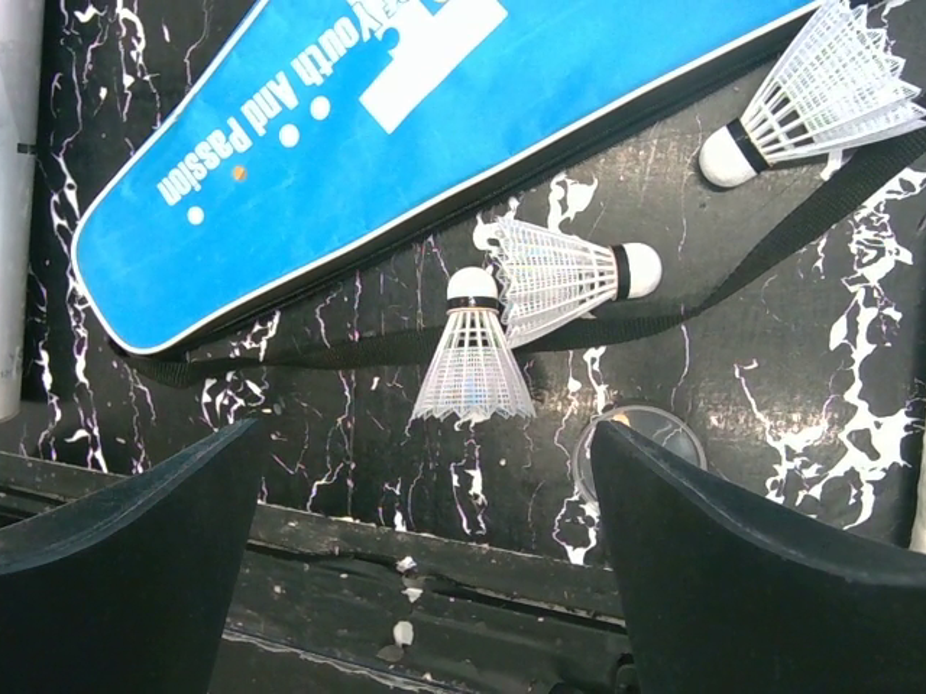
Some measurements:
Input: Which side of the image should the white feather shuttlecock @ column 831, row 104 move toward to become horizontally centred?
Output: left
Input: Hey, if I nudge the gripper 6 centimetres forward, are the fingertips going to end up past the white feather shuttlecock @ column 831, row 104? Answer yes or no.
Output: no
